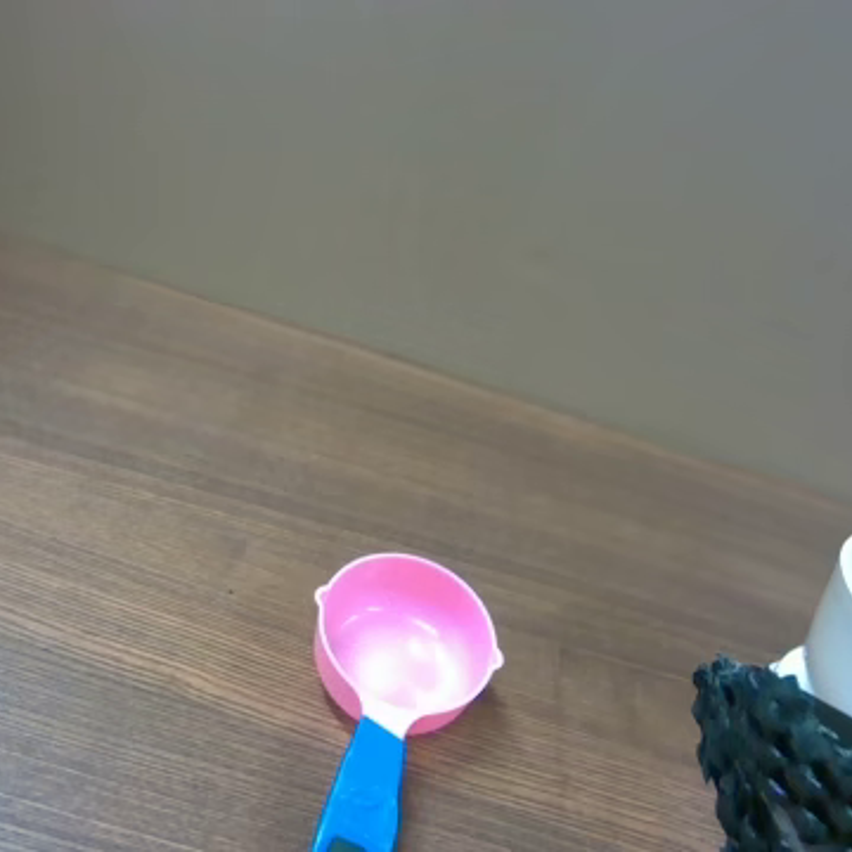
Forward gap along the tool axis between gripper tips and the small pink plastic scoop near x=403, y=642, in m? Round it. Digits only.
0.20
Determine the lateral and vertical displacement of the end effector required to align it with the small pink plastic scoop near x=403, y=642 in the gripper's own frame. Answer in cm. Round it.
right: 2 and down: 17
